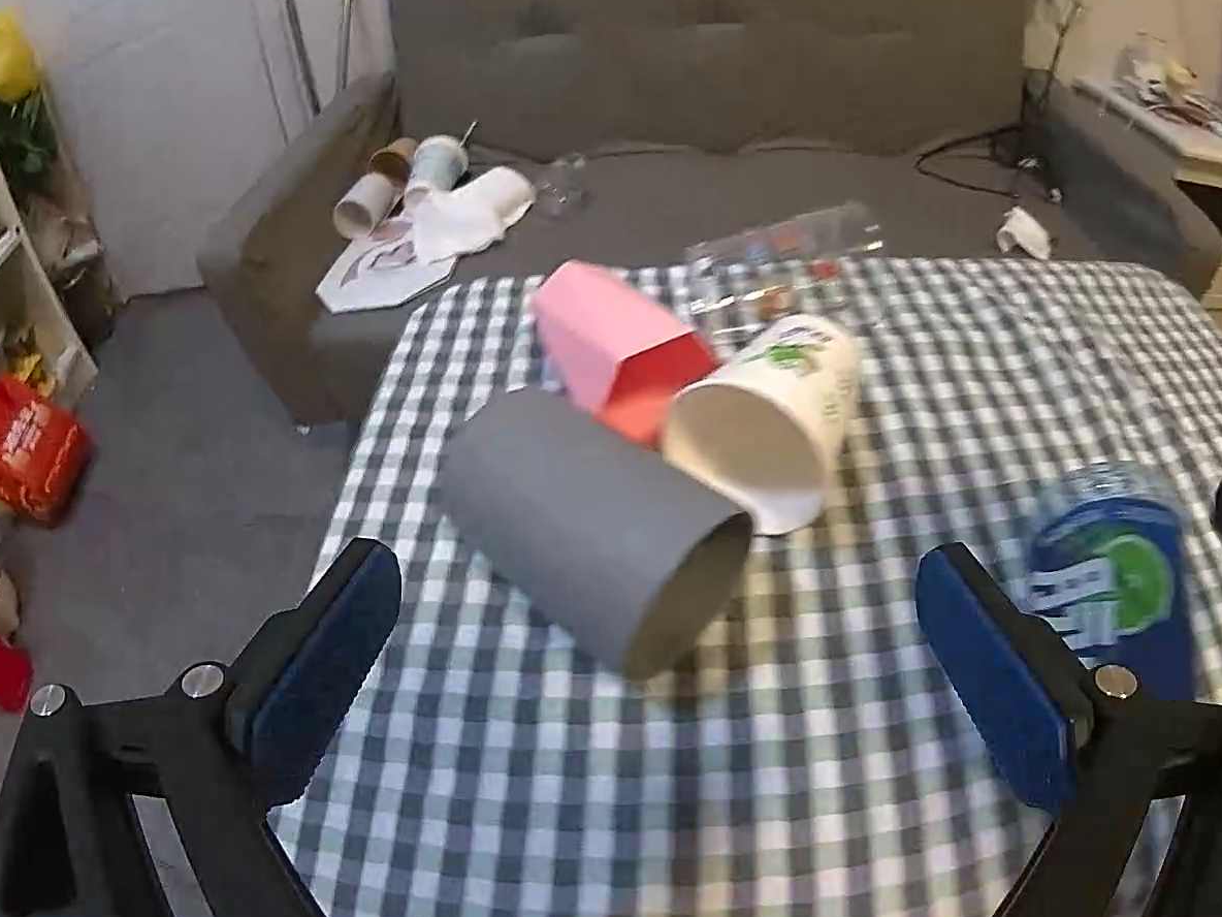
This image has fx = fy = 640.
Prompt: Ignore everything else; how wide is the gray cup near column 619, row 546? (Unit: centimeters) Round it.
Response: 6

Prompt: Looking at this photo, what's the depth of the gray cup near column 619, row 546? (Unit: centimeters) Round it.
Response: 18

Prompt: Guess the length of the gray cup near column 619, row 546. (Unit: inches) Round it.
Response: 5

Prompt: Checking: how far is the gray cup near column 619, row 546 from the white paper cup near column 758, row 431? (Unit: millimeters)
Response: 80

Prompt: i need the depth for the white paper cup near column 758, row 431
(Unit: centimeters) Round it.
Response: 24

